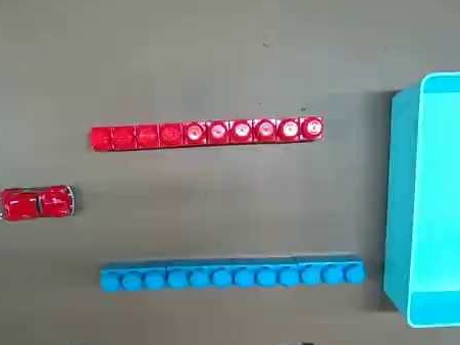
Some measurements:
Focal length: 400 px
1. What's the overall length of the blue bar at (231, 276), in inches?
14.9in
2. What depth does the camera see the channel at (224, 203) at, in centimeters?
58.4cm
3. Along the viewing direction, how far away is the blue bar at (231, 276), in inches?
22.3in
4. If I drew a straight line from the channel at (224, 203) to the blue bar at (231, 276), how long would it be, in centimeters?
10.7cm
